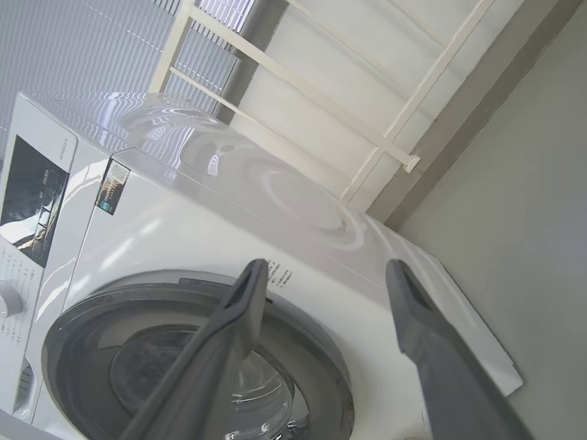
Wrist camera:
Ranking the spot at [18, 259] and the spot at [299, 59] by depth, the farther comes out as the spot at [299, 59].
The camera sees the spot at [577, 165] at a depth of 0.563 metres.
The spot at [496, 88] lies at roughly 0.894 metres from the camera.
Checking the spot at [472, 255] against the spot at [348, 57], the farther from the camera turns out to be the spot at [348, 57].
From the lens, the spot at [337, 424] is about 0.443 metres away.
